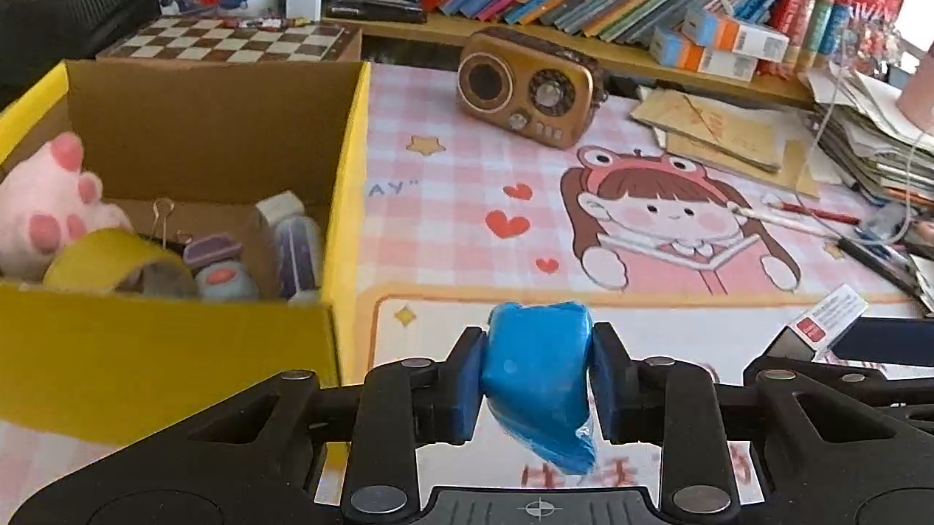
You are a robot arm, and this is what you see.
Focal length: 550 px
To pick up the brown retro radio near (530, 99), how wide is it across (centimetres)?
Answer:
9.2 cm
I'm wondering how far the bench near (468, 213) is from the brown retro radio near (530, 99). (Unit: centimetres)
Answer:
14.8 cm
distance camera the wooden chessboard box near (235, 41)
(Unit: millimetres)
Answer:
501 mm
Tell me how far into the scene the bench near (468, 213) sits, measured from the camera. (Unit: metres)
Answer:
0.421 m
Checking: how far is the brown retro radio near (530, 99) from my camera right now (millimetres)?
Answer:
513 mm
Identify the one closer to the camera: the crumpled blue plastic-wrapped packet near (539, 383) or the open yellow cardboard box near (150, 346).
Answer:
the crumpled blue plastic-wrapped packet
